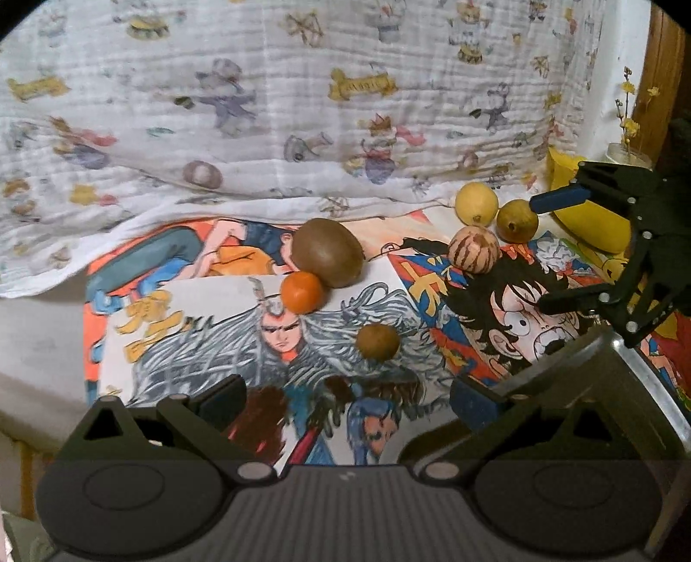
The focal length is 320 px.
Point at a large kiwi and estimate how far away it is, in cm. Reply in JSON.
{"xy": [327, 250], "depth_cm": 24.9}
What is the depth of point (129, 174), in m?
0.233
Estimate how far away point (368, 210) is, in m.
0.343
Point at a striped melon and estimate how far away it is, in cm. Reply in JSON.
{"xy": [473, 248], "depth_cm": 28.5}
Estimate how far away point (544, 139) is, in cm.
38.5
